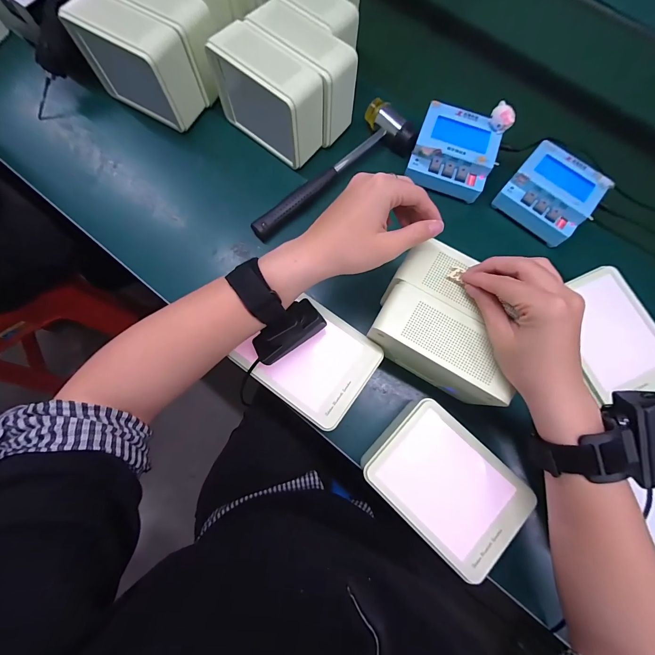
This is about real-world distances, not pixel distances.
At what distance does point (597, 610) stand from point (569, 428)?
13.6 cm

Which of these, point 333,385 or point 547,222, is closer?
point 333,385

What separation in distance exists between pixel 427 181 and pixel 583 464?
0.352 metres

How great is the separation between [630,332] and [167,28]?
62.7cm

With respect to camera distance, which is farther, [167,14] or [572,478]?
[167,14]

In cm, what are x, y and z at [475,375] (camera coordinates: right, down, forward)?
(13.0, 4.3, 27.4)

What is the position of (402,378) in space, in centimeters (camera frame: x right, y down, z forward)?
(9.0, 6.0, 37.2)

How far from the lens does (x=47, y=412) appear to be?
0.680 feet

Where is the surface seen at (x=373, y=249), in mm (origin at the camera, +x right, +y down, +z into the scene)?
(38, -63, 253)

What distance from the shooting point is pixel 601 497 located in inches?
8.87

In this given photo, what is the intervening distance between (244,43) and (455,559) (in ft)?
1.938

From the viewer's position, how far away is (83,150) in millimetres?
449

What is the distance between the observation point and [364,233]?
0.245m

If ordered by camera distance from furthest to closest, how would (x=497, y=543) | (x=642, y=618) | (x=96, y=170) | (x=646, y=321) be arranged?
(x=96, y=170) > (x=646, y=321) > (x=497, y=543) > (x=642, y=618)

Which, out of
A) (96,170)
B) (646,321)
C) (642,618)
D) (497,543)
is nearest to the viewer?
(642,618)

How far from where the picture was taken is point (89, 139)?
1.507 feet

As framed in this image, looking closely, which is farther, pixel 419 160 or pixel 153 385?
pixel 419 160

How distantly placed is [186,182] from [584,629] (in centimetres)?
67.5

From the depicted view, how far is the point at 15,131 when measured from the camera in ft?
1.491

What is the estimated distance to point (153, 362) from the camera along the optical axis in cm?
26.3

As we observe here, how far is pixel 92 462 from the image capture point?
0.192 meters

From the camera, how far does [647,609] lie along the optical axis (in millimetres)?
216

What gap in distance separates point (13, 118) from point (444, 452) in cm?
74.1
